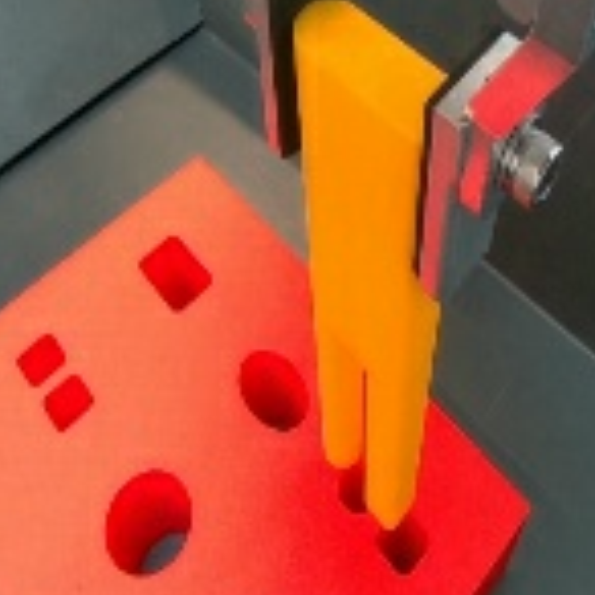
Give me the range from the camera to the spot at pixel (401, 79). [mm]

124 millimeters

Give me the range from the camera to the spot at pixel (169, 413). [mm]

286 millimeters

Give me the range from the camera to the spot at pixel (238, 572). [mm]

250 millimeters

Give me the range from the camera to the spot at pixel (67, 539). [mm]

261 millimeters

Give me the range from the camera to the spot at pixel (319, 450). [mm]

273 millimeters

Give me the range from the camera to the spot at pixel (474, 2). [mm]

337 millimeters

